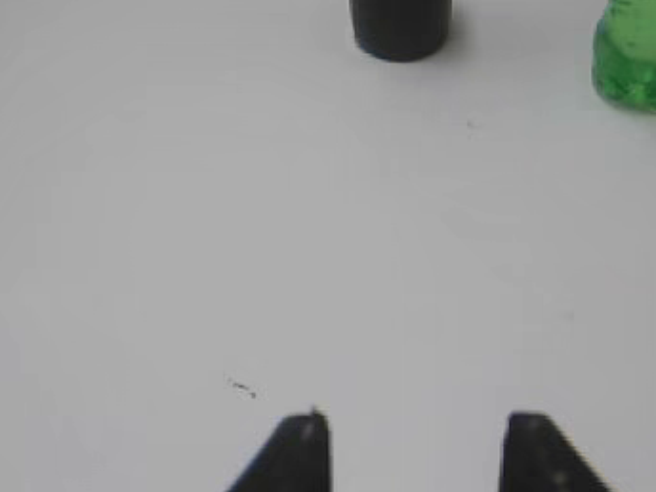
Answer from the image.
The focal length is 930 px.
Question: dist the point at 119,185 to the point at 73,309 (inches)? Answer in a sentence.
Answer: The segment joining the point at 119,185 and the point at 73,309 has a length of 3.0in.

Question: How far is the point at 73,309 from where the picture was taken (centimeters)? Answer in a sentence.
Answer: The z-distance from the camera to the point at 73,309 is 41.2cm.

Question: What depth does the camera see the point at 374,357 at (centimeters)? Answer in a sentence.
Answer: Looking through the camera, the point at 374,357 is about 39.0cm away.

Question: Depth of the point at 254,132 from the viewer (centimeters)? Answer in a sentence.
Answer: The z-distance from the camera to the point at 254,132 is 48.6cm.

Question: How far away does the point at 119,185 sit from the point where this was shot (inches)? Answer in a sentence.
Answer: The distance between the lens and the point at 119,185 is 18.2in.

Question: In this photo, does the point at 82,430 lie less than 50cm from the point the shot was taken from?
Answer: yes

